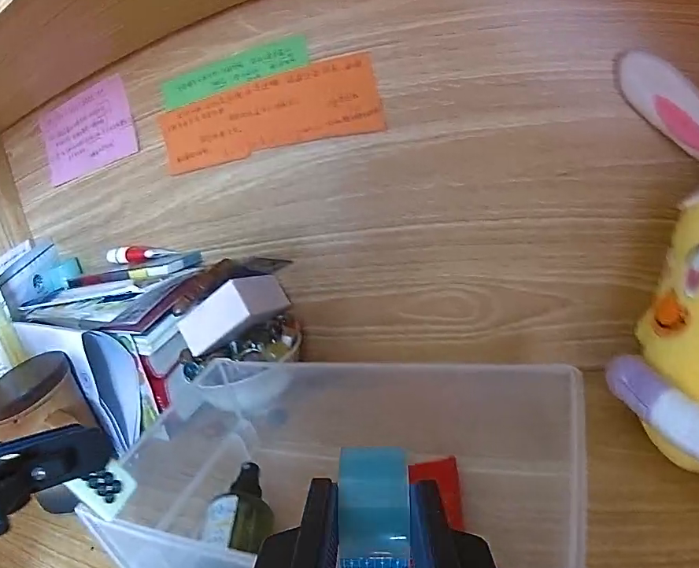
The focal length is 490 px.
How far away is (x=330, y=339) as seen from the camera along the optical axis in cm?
45.1

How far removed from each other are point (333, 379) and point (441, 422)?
78 millimetres

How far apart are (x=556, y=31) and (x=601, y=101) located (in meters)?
0.06

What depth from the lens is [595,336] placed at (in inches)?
14.35

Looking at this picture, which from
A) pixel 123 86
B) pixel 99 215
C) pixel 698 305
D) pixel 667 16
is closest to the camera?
pixel 698 305

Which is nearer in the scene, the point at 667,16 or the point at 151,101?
the point at 667,16

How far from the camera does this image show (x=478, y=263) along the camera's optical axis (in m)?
0.38

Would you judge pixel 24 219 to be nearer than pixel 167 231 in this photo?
No

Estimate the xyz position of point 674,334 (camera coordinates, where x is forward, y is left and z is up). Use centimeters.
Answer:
(22.9, -18.2, -2.0)

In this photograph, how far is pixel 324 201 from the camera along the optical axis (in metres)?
0.41

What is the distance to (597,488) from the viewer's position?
257 millimetres

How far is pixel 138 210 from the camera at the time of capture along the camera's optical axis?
472mm

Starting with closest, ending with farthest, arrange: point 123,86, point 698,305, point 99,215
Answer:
point 698,305 < point 123,86 < point 99,215

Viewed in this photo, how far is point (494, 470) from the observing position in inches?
11.50

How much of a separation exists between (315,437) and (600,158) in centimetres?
29.8

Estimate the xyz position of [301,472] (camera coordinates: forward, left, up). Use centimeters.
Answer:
(33.1, 3.5, -13.5)

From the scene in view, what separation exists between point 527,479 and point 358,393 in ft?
0.41

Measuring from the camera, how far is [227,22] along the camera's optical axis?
0.36 m

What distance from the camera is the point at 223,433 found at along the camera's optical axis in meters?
0.36

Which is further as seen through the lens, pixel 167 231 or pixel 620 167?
pixel 167 231

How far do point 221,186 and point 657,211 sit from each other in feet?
1.20

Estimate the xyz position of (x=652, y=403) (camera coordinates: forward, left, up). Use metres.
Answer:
(0.213, -0.158, -0.056)

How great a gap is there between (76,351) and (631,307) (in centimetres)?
44.8
